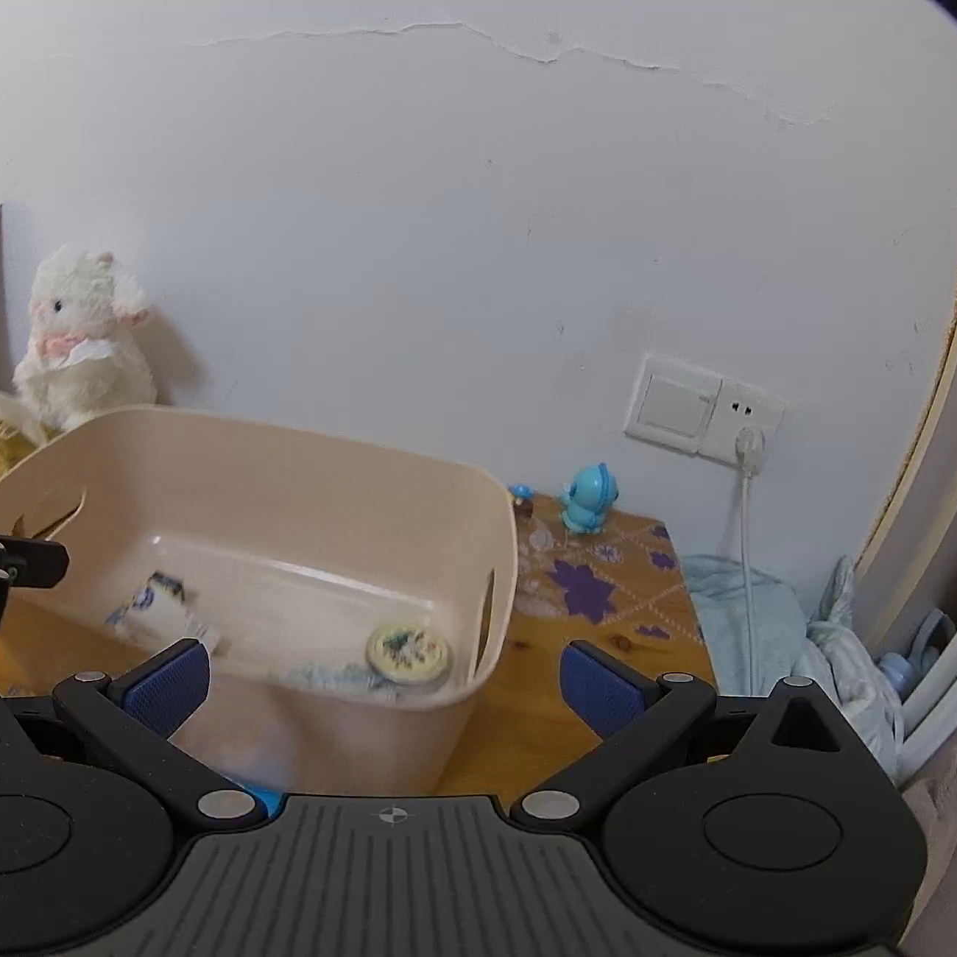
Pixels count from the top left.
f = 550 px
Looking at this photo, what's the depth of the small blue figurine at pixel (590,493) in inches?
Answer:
19.5
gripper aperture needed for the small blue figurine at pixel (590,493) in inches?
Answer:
1.8
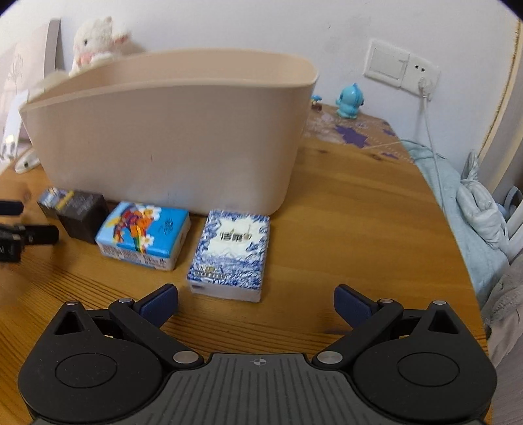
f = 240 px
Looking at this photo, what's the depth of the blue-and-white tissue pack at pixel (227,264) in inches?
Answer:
6.0
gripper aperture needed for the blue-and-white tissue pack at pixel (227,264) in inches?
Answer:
1.8
